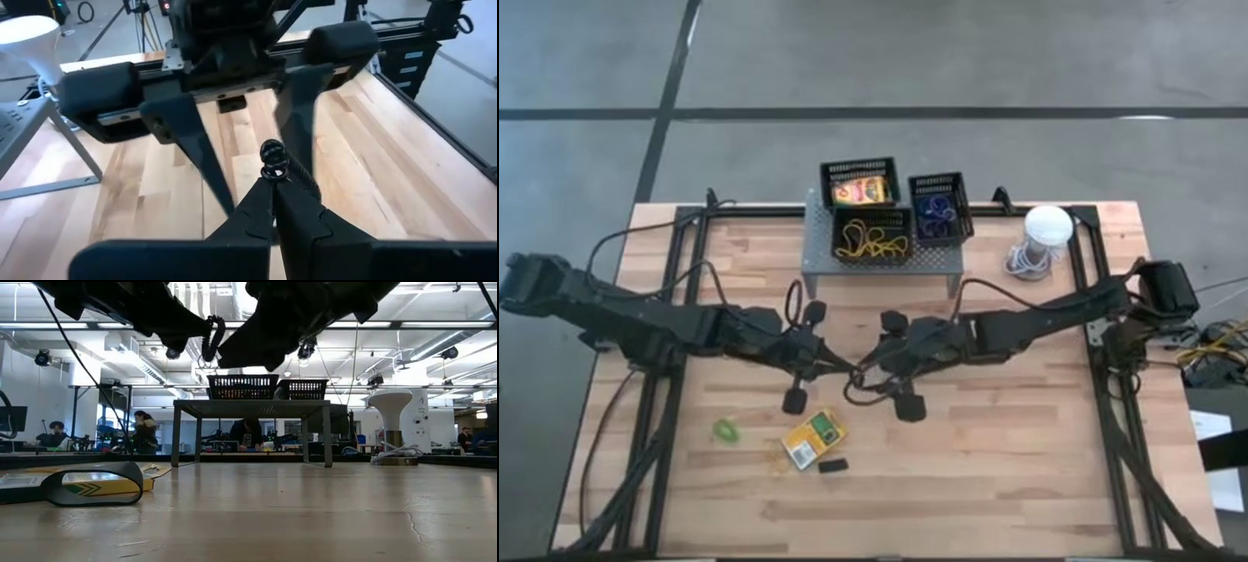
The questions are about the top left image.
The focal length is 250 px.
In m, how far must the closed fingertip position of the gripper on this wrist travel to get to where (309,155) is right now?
0.042

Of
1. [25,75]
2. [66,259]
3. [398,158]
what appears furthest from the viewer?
[25,75]

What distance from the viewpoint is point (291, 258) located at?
0.260 feet

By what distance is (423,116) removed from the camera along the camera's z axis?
1.345ft

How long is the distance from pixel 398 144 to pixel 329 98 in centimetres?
15.3

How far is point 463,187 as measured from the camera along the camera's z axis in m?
0.304

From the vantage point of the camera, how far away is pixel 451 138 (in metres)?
0.365

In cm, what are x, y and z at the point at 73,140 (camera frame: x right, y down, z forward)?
(-22.1, -0.3, 31.2)

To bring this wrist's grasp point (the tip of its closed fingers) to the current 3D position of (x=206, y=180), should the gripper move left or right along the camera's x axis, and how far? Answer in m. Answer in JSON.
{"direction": "left", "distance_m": 0.033}

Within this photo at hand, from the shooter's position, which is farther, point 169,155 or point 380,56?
point 380,56

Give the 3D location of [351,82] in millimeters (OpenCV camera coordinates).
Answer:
(204, -123, 508)

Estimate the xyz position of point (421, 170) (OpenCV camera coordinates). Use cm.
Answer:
(22.5, 3.7, 32.8)

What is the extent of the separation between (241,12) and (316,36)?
47mm

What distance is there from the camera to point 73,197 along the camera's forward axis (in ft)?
1.129

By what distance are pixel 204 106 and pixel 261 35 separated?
1.116ft

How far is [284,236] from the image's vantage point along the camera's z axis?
0.281ft

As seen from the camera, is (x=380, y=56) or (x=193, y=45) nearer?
(x=193, y=45)

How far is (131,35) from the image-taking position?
3230 millimetres

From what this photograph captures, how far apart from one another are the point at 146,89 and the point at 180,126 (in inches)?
1.08

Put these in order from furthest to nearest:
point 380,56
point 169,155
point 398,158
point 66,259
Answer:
point 380,56 → point 169,155 → point 398,158 → point 66,259

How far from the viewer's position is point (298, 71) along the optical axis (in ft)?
0.473

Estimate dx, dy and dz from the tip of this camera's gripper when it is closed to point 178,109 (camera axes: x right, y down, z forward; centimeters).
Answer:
(-4.8, -3.6, 2.1)

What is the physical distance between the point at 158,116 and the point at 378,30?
690 millimetres

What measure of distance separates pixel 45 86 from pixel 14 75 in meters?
2.970

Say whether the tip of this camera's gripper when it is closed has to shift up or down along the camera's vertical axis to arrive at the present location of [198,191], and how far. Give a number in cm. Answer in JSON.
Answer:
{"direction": "down", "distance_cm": 4.6}

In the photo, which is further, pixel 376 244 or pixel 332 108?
pixel 332 108

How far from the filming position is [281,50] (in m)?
0.603
